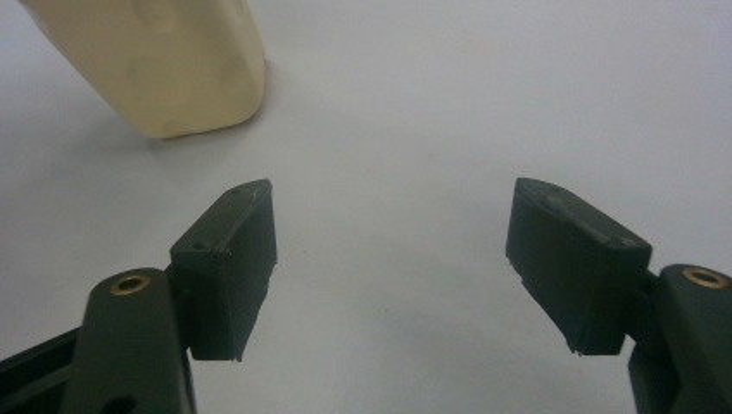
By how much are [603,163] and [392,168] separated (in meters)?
0.105

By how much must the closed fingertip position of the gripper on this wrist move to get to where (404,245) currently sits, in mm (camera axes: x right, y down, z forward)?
(9, 12, 62)

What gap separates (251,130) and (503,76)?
0.156 metres

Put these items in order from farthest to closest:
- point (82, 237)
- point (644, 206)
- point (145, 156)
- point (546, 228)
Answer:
point (145, 156)
point (82, 237)
point (644, 206)
point (546, 228)

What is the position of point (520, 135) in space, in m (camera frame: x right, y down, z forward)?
(0.083, -0.038, 0.201)

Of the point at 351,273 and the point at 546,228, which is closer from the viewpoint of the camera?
the point at 546,228

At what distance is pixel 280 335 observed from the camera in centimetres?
15.9

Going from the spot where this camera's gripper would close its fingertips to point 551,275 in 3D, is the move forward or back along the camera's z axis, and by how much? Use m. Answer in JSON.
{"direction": "back", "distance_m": 0.028}

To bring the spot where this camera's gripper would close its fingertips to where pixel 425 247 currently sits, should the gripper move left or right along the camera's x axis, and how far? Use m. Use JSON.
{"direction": "right", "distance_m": 0.019}

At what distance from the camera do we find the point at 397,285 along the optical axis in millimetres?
165

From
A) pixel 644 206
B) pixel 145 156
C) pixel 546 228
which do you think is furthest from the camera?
pixel 145 156

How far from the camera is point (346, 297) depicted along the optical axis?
16.5 centimetres

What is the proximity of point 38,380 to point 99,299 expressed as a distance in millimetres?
14

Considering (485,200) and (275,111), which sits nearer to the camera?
(485,200)

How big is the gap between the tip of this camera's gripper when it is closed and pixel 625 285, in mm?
59

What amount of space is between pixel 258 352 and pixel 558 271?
0.408 ft

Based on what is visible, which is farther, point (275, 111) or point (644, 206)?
point (275, 111)

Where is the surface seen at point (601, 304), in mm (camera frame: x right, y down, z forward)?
(46, 19, 72)

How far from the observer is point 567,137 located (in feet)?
0.644

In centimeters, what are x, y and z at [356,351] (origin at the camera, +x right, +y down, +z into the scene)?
(-0.4, 5.9, 15.2)

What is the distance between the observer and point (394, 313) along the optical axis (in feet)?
0.520

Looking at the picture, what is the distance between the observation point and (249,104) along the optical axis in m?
0.217

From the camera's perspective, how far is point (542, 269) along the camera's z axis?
0.087 meters

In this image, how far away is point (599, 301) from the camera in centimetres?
7.2

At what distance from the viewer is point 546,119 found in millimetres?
204

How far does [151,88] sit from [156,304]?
0.166 meters

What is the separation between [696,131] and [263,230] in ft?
0.717
